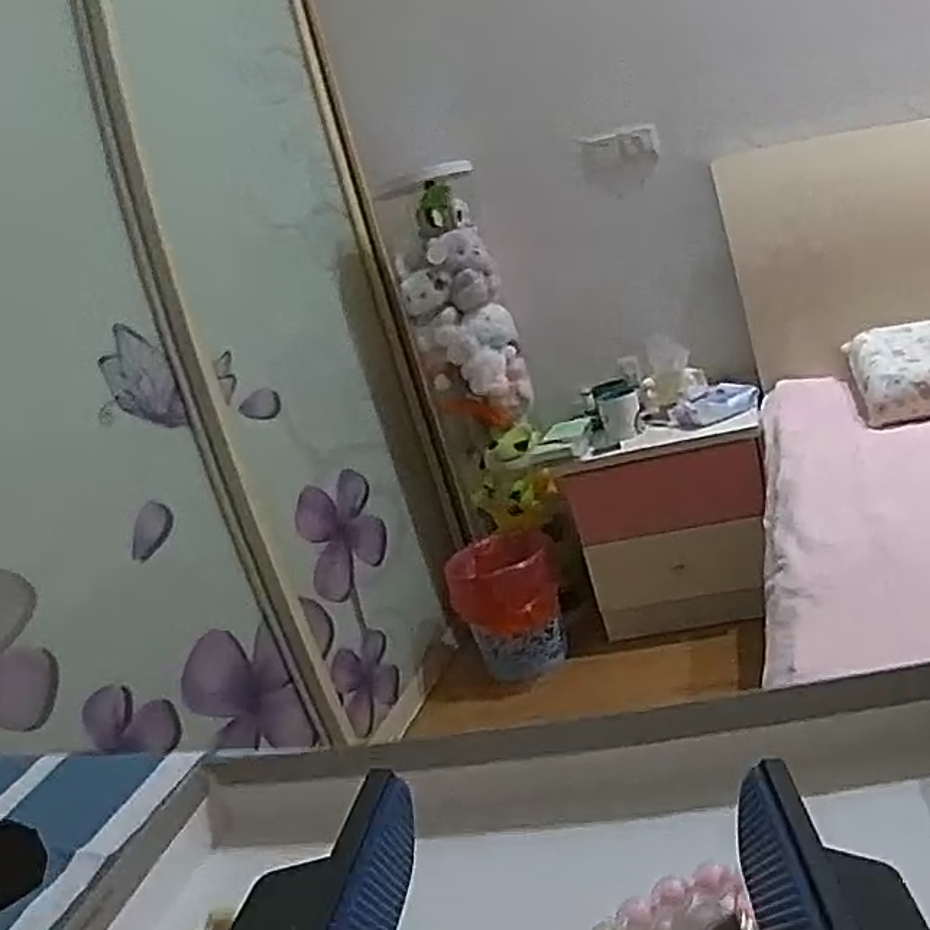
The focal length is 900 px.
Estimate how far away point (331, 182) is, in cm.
202.9
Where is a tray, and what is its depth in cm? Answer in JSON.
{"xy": [550, 822], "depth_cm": 32.8}
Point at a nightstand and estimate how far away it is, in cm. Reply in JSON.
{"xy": [663, 508], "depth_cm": 192.9}
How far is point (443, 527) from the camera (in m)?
2.337
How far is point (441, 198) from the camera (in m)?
1.957
